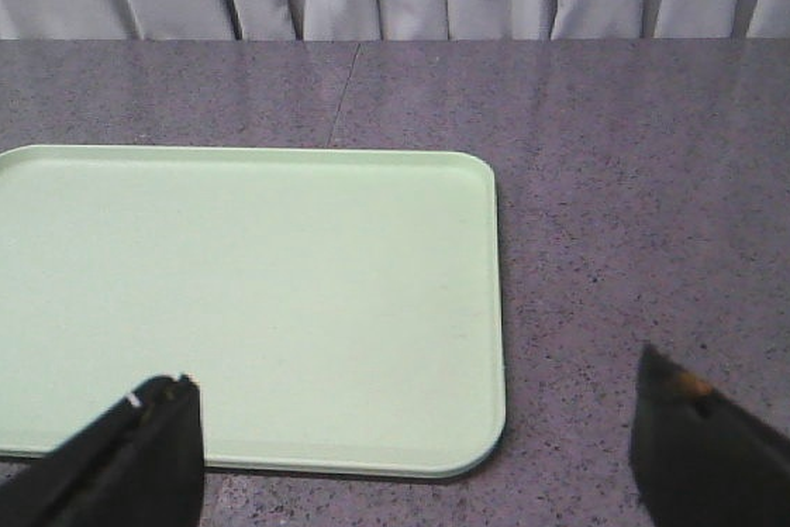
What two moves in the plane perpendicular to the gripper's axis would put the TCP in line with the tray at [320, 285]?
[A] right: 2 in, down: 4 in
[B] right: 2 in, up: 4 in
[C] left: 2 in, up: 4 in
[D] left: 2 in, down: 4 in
[D]
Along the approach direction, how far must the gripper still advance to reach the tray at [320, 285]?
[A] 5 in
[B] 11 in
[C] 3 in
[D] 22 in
[B]
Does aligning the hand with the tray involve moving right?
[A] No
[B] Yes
[A]
